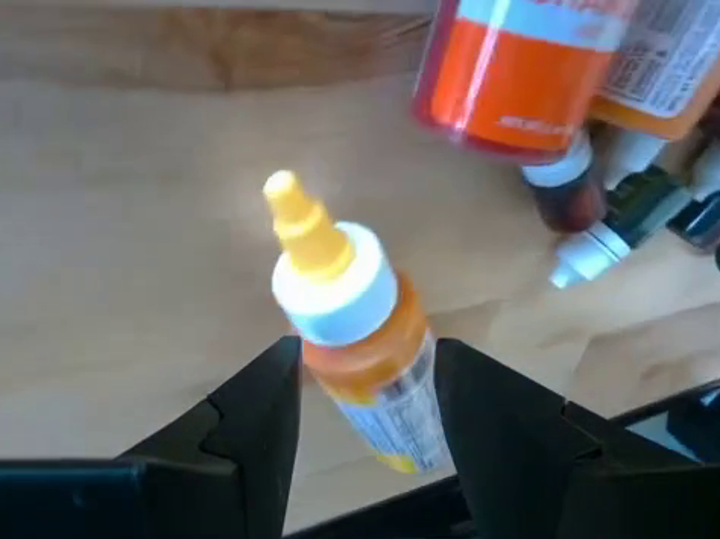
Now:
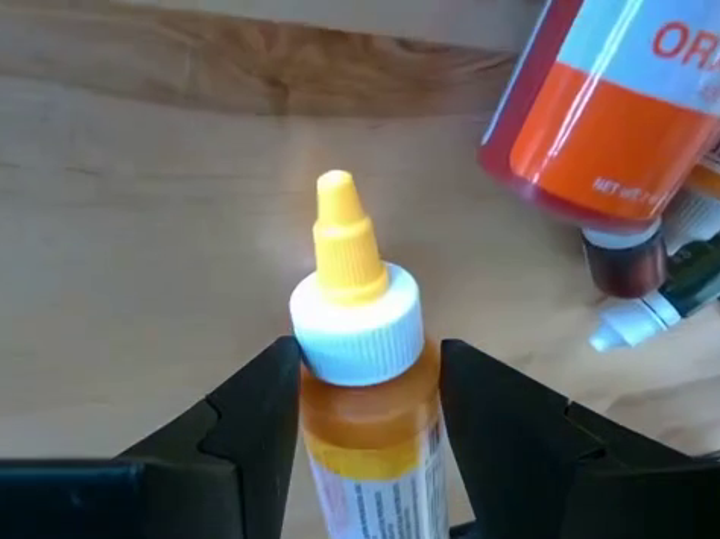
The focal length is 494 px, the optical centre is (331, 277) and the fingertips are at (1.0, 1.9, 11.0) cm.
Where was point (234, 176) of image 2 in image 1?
[195, 152]
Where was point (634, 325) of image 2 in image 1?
[588, 260]
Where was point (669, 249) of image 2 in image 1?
[607, 183]
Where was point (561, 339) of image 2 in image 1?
[524, 283]
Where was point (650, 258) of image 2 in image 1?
[588, 192]
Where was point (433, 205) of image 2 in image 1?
[381, 163]
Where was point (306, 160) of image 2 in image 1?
[259, 129]
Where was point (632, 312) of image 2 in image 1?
[584, 247]
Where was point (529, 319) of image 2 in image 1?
[489, 265]
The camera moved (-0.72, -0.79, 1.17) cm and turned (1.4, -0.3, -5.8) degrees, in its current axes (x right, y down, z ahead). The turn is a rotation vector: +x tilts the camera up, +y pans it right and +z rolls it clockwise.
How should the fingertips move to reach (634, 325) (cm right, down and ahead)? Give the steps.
In image 1: (588, 260)
Lens distortion: small
With the camera's turn undone = (588, 260) rotated by (-1.4, 0.3, 5.8) degrees = (591, 298)
Disparity in x = 591 - 634 = -43 px
Pixels from centre = 591 - 331 = 260 px
Depth = (focal length · move right - pixels from centre · move ahead) / disparity = (494 · (-0.72) - 260 · 1.17) / (-43) = (-355.68 - 304.2) / (-43) = -659.88 / (-43) = 15.3 cm
Right of the camera = (x - centre x) · depth / focal length = (634 - 331) · 15.3 / 494 = 9.4 cm
Down from the camera = (y - centre y) · depth / focal length = (325 - 277) · 15.3 / 494 = 1.5 cm
From the fingertips = (right, down, depth) - fingertips = (9.4, 1.5, 15.3) - (1.0, 1.9, 11.0) = (8.4, -0.4, 4.3) cm
Between the fingers? no
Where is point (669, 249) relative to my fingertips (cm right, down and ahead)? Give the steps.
In image 1: (607, 183)
Lens distortion: small
With the camera's turn undone = (607, 183) rotated by (-1.4, 0.3, 5.8) degrees = (617, 224)
Disparity in x = 617 - 669 = -52 px
Pixels from centre = 617 - 331 = 286 px
Depth = (focal length · move right - pixels from centre · move ahead) / disparity = (494 · (-0.72) - 286 · 1.17) / (-52) = (-355.68 - 334.62) / (-52) = -690.3 / (-52) = 13.3 cm
Right of the camera = (x - centre x) · depth / focal length = (669 - 331) · 13.3 / 494 = 9.1 cm
Down from the camera = (y - centre y) · depth / focal length = (249 - 277) · 13.3 / 494 = -0.8 cm
From the fingertips = (right, down, depth) - fingertips = (9.1, -0.8, 13.3) - (1.0, 1.9, 11.0) = (8.1, -2.7, 2.3) cm
Between the fingers? no
